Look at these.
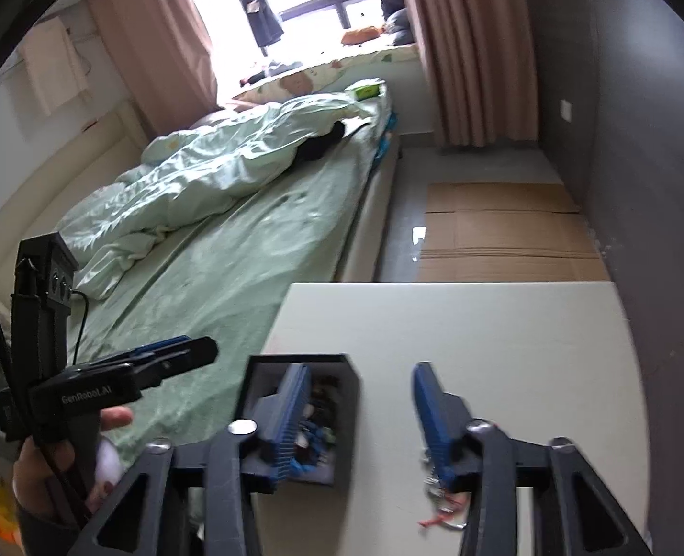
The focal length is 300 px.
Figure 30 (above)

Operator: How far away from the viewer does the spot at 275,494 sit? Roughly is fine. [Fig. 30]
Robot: 0.22 m.
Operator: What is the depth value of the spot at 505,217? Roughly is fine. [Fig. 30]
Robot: 1.01 m.
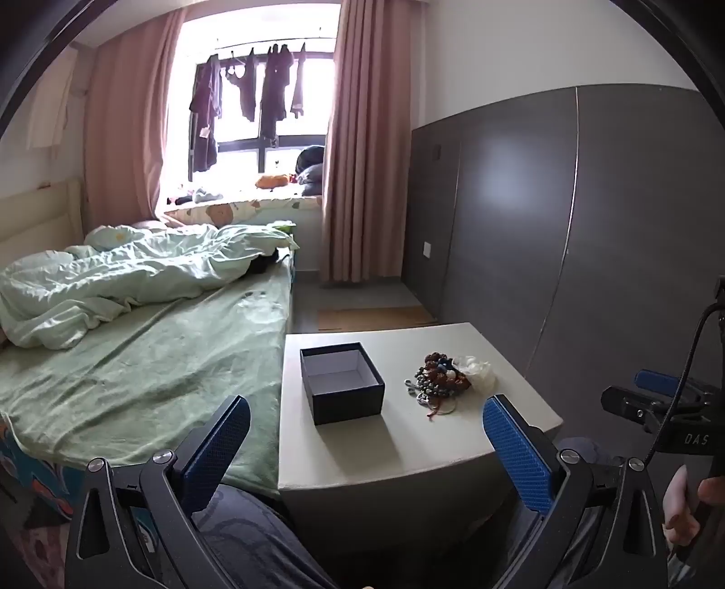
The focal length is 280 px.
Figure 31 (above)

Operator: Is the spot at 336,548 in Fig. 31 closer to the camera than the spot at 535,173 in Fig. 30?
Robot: Yes.
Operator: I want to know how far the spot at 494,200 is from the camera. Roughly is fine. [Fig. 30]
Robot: 1.11 m.
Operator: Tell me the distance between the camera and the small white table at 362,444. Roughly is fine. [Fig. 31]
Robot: 0.35 m.
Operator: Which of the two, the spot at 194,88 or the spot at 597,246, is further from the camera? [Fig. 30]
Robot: The spot at 194,88.
